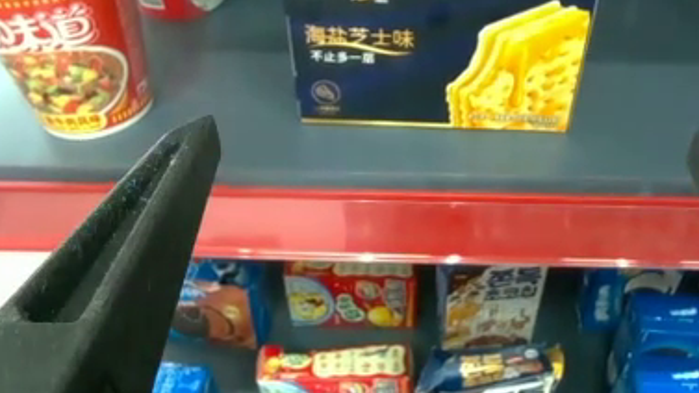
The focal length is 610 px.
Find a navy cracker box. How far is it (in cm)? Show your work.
Position in the image: (440, 19)
Opposite edges: (287, 24), (589, 35)
Apparent size = √((589 − 287)² + (35 − 24)²) = 302 px
Actual size ≈ 15.3 cm
Depth = focal length × actual size ÷ apparent size = 610 × 15.3 ÷ 302 = 30.9 cm
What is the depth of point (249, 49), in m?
0.412
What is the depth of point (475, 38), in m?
0.307
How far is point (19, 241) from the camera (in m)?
0.332
